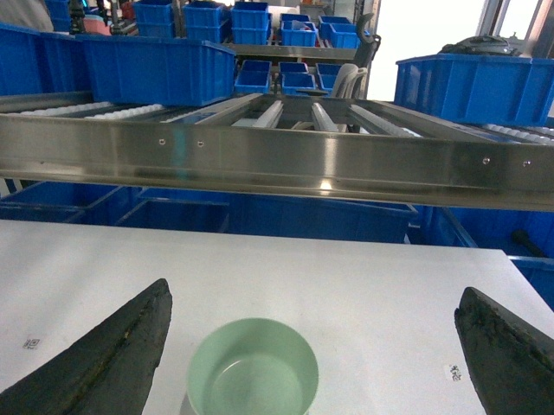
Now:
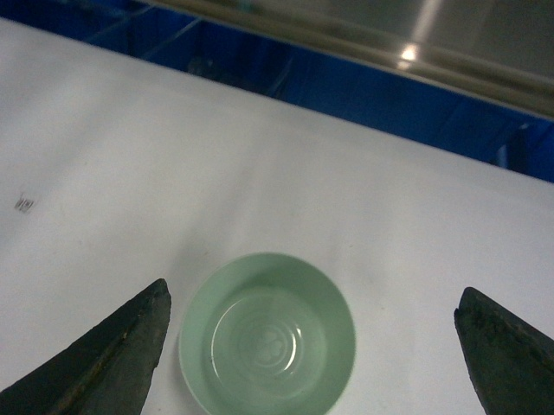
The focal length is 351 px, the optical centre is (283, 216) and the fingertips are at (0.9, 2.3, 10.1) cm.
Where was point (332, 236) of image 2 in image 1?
[287, 310]
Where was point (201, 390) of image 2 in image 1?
out of view
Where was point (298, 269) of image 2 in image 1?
[266, 329]
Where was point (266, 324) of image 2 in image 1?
[249, 382]
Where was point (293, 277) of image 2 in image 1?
[264, 339]
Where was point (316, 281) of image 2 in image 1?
[281, 335]
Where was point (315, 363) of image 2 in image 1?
[293, 399]
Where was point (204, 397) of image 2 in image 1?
out of view
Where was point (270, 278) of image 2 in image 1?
[246, 346]
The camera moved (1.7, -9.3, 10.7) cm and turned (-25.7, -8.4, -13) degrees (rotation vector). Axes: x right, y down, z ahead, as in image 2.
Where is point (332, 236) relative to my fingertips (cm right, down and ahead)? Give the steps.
Match in image 1: (287, 310)
Lens distortion: small
Corrected for the turn = (287, 310) rotated by (25.7, 8.4, 13) degrees = (336, 155)
Parallax in y = 155 − 236 = -81 px
Pixels from centre = 155 − 216 = -61 px
Depth = (focal length × move down − pixels from centre × move ahead) / parallax = (351 × (-9.3) − (-61) × 10.7) / (-81) = (-3264.3 − (-652.7)) / (-81) = -2611.6 / (-81) = 32.2 cm
Right of the camera = (x − centre x) × depth / focal length = (332 − 283) × 32.2 / 351 = 4.5 cm
Down from the camera = (y − centre y) × depth / focal length = (236 − 216) × 32.2 / 351 = 1.8 cm
From the fingertips = (right, down, depth) − fingertips = (4.5, 1.8, 32.2) − (0.9, 2.3, 10.1) = (3.6, -0.5, 22.1) cm
Between the fingers? no
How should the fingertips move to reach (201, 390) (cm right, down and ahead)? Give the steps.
Match in image 1: out of view, so can't triangulate
Estimated depth ≈ 23.3 cm
Right of the camera = (x − centre x) × depth / focal length = (201 − 283) × 23.3 / 351 = -5.4 cm
Down from the camera = (y − centre y) × depth / focal length = (390 − 216) × 23.3 / 351 = 11.6 cm
From the fingertips = (right, down, depth) − fingertips = (-5.4, 11.6, 23.3) − (0.9, 2.3, 10.1) = (-6.3, 9.3, 13.2) cm
Between the fingers? no
